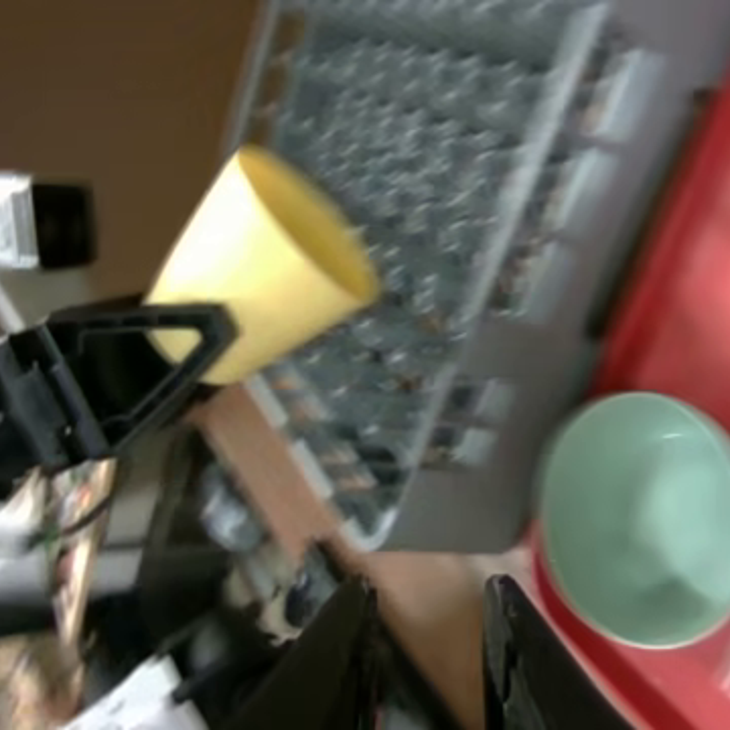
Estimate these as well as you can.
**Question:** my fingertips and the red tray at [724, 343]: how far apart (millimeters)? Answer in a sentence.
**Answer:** Distance is 288 millimetres.

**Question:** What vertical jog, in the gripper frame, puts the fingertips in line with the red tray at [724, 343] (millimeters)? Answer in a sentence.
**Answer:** Shift 59 millimetres down.

